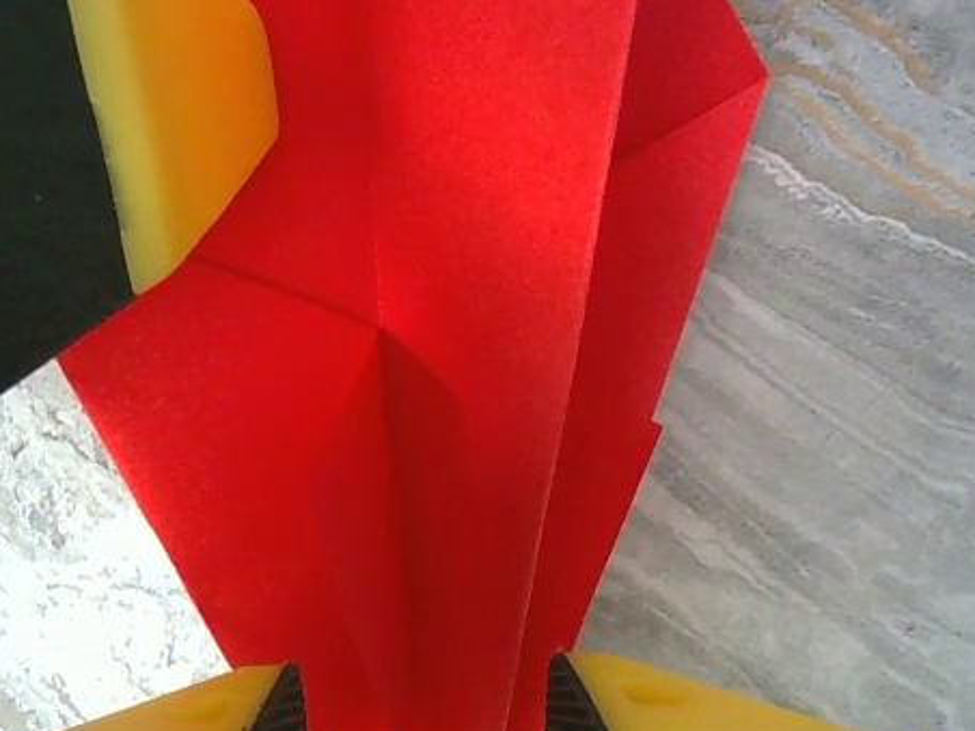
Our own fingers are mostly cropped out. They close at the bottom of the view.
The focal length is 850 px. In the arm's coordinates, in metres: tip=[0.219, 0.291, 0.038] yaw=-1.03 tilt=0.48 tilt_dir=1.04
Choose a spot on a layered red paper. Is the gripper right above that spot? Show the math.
Layered red paper: at (376, 423)
Going straight down, the gripper lands at: (451, 653)
Error right in the picture ≈ -0.009 m
Error up in the picture ≈ 0.030 m
Picture right, in the arm's axes = (cos(yaw), sin(yaw)) = (cos(-1.03), sin(-1.03)) = (0.515, -0.857)
Picture up, in the arm's axes = (-sin(yaw), cos(yaw)) = (0.857, 0.515)
Move = error right · picture right + error up · picture up = -0.009 · (0.515, -0.857) + 0.030 · (0.857, 0.515) = (0.021, 0.023) m
Target = tip + move = (0.219, 0.291) + (0.021, 0.023) = (0.240, 0.314) m
Length of the move = √(0.021² + 0.023²) = 0.031 m
Lined up (within 0.02 m)? 0.031 ≥ 0.02, so no
